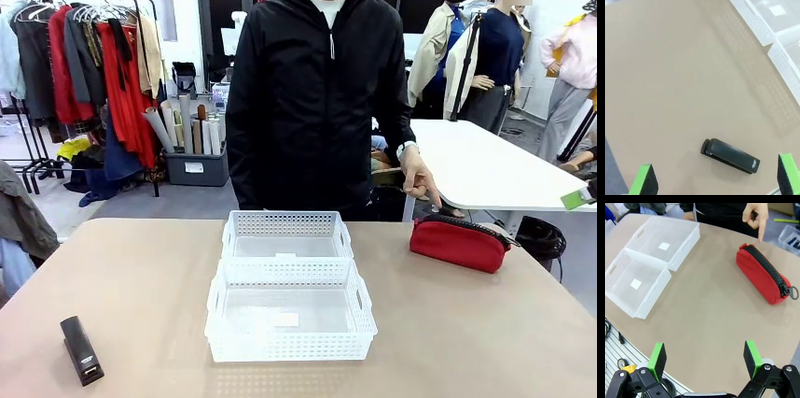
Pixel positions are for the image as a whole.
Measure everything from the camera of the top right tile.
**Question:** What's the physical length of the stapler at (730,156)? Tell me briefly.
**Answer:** Around 12.2cm long.

